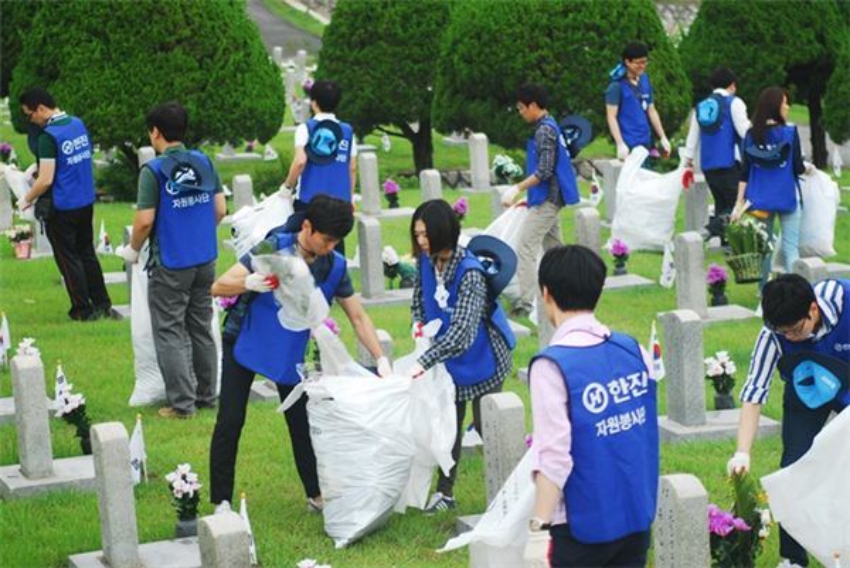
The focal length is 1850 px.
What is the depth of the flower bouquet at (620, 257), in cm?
1598.4
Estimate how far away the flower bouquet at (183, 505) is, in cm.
929.7
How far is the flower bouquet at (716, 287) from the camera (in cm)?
1450.0
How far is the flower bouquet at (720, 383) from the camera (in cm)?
1135.2
